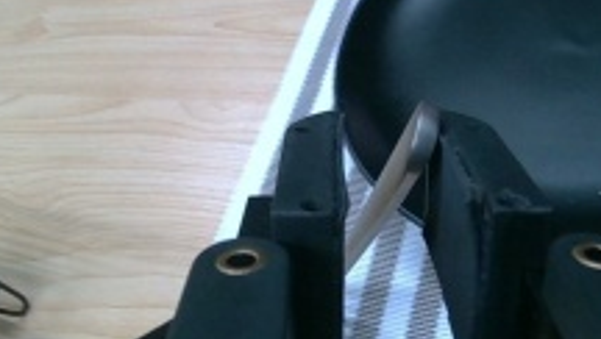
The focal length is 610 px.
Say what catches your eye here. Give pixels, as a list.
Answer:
- slim metal fork (402, 168)

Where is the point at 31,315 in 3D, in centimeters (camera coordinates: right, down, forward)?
(-13.8, 7.5, 32.7)

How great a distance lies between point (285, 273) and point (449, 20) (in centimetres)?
24.5

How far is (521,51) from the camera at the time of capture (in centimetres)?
26.2

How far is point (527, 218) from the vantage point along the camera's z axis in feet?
0.241

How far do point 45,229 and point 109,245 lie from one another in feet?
0.176

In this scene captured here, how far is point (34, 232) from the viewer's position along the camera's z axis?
35.9cm

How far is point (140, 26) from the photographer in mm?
419

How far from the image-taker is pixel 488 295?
0.078m

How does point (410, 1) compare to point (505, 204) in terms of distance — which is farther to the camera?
point (410, 1)

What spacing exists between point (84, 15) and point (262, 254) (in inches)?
17.19

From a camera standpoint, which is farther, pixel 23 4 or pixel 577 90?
pixel 23 4

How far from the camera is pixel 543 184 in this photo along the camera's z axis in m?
0.229

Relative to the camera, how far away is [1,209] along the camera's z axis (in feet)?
1.253

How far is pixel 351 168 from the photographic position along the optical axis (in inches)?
11.15

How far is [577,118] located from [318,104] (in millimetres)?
128

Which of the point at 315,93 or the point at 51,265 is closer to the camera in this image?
the point at 315,93

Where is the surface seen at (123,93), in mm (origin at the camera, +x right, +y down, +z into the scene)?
(-112, -49, 390)
